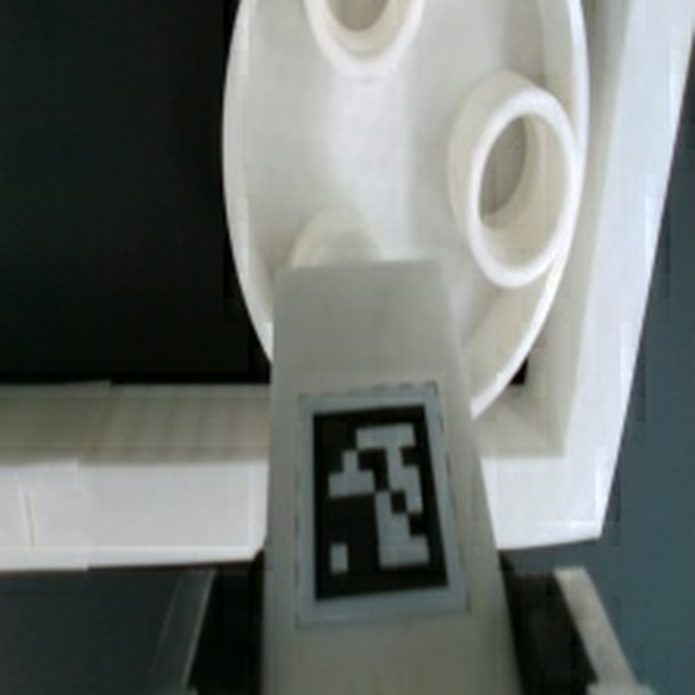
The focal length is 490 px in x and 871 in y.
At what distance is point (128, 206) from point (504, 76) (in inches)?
4.70

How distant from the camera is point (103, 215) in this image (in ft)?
0.51

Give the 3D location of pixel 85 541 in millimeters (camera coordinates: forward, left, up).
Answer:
(146, 79, -33)

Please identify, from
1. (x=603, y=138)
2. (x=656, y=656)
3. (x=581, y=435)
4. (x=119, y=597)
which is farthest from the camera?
(x=656, y=656)

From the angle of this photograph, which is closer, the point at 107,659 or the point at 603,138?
the point at 603,138

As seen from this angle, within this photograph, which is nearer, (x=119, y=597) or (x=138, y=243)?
(x=138, y=243)

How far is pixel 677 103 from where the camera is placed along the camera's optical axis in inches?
5.45

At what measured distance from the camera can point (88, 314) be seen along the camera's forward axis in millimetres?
163

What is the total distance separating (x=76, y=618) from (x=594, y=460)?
192 mm

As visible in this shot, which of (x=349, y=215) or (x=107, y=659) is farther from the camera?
(x=107, y=659)

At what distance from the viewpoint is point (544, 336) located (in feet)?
0.56

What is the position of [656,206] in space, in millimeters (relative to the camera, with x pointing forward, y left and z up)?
(145, -89, 23)

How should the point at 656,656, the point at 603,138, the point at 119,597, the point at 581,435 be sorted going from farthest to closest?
the point at 656,656 > the point at 119,597 > the point at 581,435 > the point at 603,138

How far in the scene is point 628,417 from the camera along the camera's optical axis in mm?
196

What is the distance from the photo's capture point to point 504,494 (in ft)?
0.54

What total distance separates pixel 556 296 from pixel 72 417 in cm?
15.9

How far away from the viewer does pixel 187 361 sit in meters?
0.17

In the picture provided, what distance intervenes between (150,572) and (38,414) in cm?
5.4

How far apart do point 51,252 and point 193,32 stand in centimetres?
6.2

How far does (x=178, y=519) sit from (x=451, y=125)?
0.358 feet

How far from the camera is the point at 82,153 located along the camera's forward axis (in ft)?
0.50

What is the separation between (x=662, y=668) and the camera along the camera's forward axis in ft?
0.76

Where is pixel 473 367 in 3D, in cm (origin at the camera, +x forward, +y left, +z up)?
(16.8, -4.1, -0.5)
